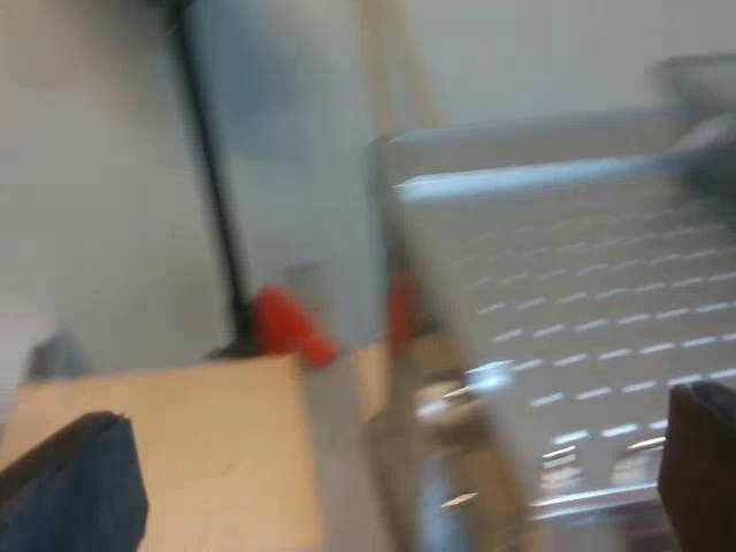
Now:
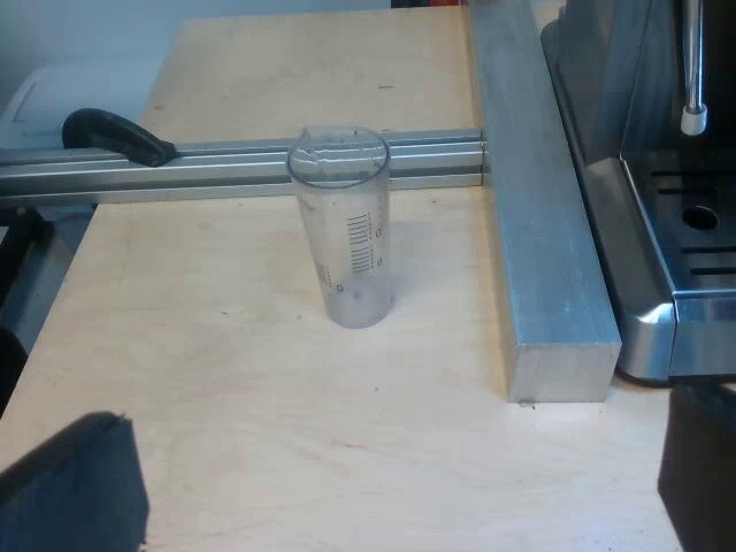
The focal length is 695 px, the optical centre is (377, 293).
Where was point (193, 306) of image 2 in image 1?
out of view
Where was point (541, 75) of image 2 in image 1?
[364, 491]
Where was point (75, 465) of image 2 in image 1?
on the gripper
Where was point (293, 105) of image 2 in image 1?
hidden
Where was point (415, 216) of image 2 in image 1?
out of view
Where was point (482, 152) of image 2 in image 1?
out of view
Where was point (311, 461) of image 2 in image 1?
out of view
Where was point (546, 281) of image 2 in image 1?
out of view
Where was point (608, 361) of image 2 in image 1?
out of view
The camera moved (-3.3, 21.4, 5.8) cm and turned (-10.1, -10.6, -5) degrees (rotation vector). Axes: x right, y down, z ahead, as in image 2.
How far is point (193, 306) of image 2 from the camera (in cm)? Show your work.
Match in image 1: out of view, so can't triangulate
Estimated depth ≈ 43.7 cm
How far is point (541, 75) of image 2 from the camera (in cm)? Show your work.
Match in image 1: (364, 491)
Lens distortion: small
With the camera's turn undone = (364, 491) rotated by (10.1, 10.6, 5) degrees = (480, 369)
Parallax in y = 369 − 75 = 294 px
Pixels from centre = 369 − 293 = 76 px
Depth = (focal length × move down − pixels from centre × move ahead) / parallax = (695 × 21.4 − 76 × 5.8) / 294 = (14873 − 440.8) / 294 = 14432.2 / 294 = 49.1 cm
